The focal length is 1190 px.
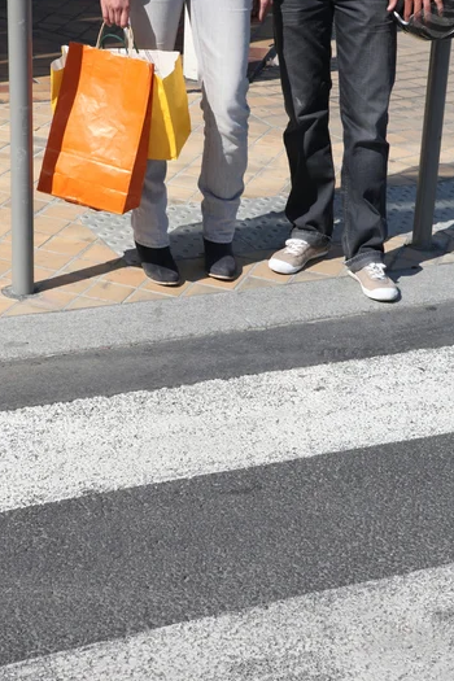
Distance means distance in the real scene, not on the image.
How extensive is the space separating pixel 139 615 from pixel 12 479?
65 centimetres

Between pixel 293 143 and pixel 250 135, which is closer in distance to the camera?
pixel 293 143

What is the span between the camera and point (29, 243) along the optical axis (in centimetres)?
400

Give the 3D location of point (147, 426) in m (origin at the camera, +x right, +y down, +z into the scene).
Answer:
(-0.22, 0.23, 3.28)

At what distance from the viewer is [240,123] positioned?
410 cm

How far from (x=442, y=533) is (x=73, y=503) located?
2.90ft

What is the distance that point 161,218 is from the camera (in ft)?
13.7

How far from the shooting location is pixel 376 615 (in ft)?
8.21

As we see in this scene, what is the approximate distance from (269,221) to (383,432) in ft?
5.99

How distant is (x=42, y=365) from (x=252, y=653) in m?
1.51

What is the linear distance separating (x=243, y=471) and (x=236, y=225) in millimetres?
2006

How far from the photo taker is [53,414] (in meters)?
3.32

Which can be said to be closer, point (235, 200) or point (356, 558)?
point (356, 558)

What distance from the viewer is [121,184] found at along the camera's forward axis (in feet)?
12.5

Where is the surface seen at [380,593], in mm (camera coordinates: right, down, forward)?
(332, 546, 2581)

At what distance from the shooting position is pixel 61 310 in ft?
13.1

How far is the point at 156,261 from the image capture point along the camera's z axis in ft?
14.0

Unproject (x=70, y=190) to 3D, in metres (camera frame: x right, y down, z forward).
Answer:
(-0.51, -0.49, 3.86)

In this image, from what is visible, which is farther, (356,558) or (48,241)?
(48,241)

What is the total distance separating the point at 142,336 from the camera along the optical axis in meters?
3.85

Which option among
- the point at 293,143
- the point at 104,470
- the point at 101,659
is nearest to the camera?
the point at 101,659

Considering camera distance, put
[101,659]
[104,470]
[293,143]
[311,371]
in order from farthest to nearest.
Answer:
[293,143] > [311,371] > [104,470] > [101,659]

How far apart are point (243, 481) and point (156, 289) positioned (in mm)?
1346
